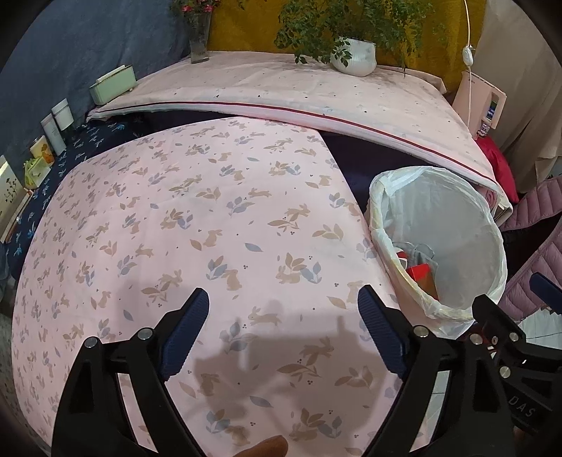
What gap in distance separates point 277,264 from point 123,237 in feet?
0.698

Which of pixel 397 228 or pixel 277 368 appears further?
pixel 397 228

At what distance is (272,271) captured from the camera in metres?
0.216

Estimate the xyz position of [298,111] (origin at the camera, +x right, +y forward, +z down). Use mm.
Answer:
(32, 372, -223)

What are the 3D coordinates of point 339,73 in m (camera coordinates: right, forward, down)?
(0.192, 0.569, -0.514)

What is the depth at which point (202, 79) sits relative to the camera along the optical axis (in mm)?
539

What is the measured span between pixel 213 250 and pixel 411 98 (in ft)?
2.241

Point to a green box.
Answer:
(112, 84)

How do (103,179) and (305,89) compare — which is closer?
(103,179)

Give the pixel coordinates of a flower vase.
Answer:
(199, 39)

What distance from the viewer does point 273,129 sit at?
0.381 m

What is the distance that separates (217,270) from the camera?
216mm

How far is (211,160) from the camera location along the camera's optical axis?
1.067 ft

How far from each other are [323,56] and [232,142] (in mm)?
496

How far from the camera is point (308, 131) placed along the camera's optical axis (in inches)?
15.05

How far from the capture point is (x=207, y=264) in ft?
0.720

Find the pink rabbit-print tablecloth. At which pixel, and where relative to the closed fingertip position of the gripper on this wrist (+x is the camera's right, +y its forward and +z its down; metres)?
[197,218], offset (-0.105, 0.125, -0.047)

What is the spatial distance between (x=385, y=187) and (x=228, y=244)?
21.5 cm

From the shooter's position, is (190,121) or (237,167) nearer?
(237,167)

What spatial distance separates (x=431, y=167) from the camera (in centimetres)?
28.6
